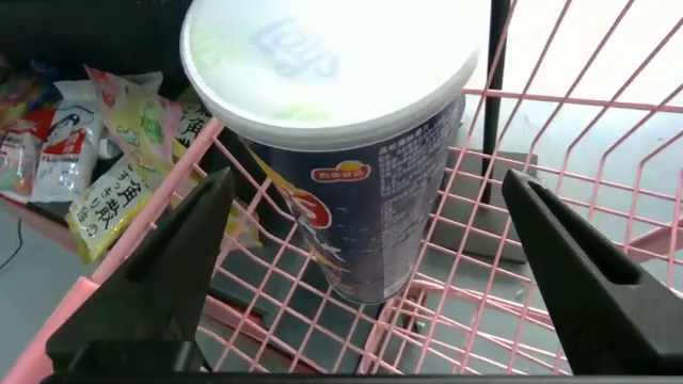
Of the two, the spot at (185, 166) and the spot at (65, 126), the one nearest the camera is the spot at (185, 166).
Of the two, the spot at (190, 125) and the spot at (258, 270), the one nearest the camera is the spot at (258, 270).
Of the two, the spot at (89, 17) and the spot at (33, 320), the one nearest the camera is the spot at (89, 17).
Along the camera's viewing axis, the spot at (59, 150) is 57.0 centimeters out.
Between the spot at (89, 17) and the spot at (185, 166), the distance is 56.3 centimeters.
The estimated distance from the spot at (33, 320) to the spot at (258, 270) is 111.5 centimeters.
